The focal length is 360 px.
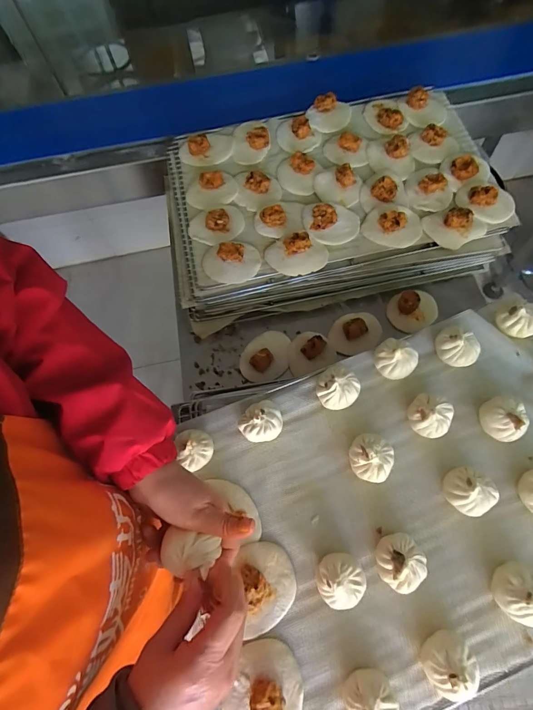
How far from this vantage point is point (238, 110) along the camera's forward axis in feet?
2.984

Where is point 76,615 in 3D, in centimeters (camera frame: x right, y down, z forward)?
(-12.9, 17.8, 24.4)

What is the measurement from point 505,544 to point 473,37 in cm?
123.0

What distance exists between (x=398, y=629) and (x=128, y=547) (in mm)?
316

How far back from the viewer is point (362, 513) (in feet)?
1.476

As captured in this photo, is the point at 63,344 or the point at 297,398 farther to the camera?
the point at 297,398

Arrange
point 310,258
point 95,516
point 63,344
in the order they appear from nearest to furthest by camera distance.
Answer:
point 95,516, point 63,344, point 310,258

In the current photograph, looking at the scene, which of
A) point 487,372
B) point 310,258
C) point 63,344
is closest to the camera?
point 63,344

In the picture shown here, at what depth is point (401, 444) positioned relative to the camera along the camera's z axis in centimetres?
47.7

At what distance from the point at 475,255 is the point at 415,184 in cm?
17.3

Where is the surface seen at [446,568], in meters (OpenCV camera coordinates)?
(0.212, 0.253, 0.422)

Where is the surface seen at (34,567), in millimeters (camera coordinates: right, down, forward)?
(-137, 126, 211)

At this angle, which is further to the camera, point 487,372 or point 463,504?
point 487,372

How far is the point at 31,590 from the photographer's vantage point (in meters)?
0.209

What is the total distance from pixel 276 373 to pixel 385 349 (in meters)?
0.231

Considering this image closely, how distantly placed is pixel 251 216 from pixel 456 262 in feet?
1.307

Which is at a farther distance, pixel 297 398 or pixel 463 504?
pixel 297 398

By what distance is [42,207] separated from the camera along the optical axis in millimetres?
946

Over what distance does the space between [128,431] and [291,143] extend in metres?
0.691

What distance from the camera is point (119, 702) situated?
0.256 metres

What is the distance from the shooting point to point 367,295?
71.3 centimetres

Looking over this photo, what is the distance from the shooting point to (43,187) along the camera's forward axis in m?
0.879

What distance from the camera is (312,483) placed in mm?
466
